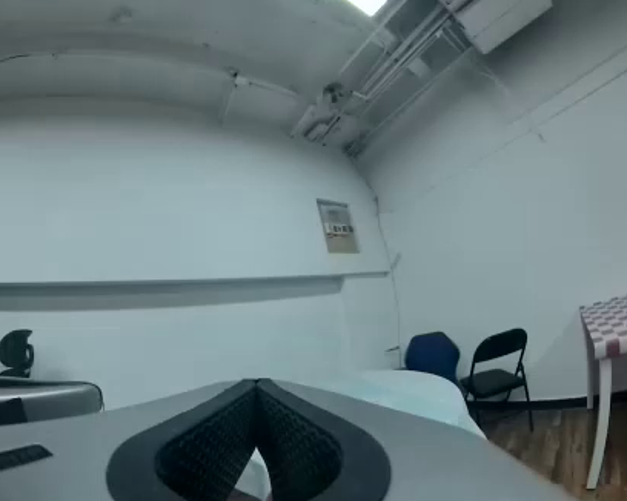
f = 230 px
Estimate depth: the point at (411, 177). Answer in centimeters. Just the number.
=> 236.3
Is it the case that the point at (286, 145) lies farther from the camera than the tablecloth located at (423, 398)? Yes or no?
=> yes
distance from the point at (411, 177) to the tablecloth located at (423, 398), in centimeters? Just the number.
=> 213.3
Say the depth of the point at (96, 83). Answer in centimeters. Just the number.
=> 103.5
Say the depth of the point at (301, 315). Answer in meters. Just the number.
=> 1.830
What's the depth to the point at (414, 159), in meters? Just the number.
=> 2.321
